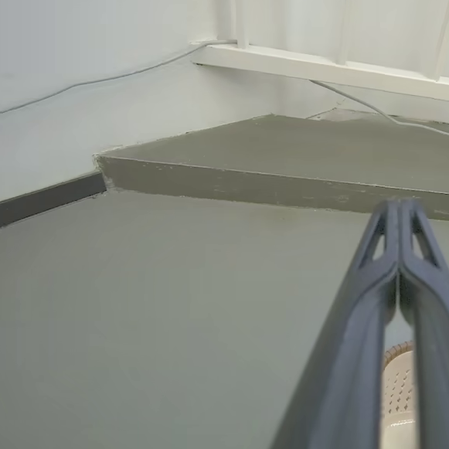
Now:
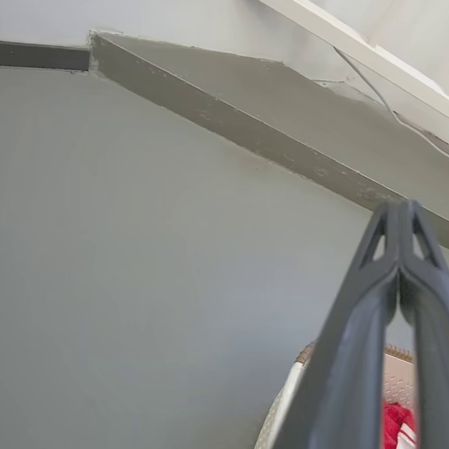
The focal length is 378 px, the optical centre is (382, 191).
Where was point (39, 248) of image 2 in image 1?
[113, 360]
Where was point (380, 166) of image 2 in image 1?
[395, 171]
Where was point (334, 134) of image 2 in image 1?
[341, 159]
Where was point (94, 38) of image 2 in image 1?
[100, 160]
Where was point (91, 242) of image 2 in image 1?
[156, 339]
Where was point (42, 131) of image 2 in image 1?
[84, 257]
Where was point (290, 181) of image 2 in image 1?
[316, 217]
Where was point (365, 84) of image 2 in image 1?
[355, 101]
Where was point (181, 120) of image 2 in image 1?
[201, 200]
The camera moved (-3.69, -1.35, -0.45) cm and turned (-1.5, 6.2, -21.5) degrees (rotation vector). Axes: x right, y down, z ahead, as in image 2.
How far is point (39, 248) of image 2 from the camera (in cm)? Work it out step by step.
Same point in image 1: (113, 360)
Lens distortion: too large to triangulate
Depth: about 44.3 cm
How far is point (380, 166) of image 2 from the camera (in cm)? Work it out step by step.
Same point in image 1: (395, 171)
Lens distortion: small
Corrected for the turn = (395, 171) rotated by (1.5, -6.2, 21.5) degrees = (363, 160)
Shift in x = 363 - 380 = -17 px
Pixels from centre = 363 - 382 = -19 px
Depth = (focal length * move right - pixels from centre * move ahead) / shift = (378 * (-3.69) - (-19) * (-0.45)) / (-17) = (-1394.82 - 8.55) / (-17) = -1403.37 / (-17) = 82.6 cm
